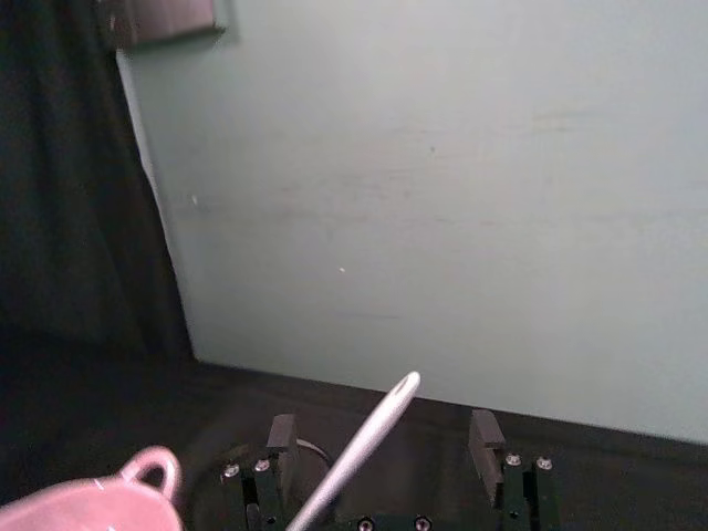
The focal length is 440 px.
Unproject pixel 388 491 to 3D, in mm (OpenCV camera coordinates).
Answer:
(30, 193, 370)

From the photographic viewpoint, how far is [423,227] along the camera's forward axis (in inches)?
28.97

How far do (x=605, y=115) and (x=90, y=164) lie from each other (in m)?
0.897

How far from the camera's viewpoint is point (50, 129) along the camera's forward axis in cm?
79.6

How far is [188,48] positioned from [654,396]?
99.4 centimetres

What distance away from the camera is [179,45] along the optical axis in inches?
31.44

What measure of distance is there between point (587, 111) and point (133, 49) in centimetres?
79.6

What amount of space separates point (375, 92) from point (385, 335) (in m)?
0.433

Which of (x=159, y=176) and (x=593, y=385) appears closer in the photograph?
(x=593, y=385)

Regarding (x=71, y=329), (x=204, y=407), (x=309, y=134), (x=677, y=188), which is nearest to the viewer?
(x=204, y=407)

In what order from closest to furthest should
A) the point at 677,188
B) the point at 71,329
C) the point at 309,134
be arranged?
the point at 677,188, the point at 309,134, the point at 71,329

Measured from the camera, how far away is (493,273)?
2.346 feet

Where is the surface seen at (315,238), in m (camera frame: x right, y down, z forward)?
(-0.070, -0.053, 0.823)

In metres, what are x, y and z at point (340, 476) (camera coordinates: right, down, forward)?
(-0.007, 0.110, 0.227)

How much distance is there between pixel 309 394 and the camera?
0.505 metres

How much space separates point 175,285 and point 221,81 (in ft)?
1.469

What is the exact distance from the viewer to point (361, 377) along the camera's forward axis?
34.86 inches

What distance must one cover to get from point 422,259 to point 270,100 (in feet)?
1.270

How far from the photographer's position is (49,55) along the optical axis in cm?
77.5

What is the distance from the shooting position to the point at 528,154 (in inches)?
25.19

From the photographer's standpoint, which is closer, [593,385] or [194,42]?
[593,385]

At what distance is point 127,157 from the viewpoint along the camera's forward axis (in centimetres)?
87.2

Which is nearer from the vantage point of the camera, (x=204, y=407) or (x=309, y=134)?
(x=204, y=407)
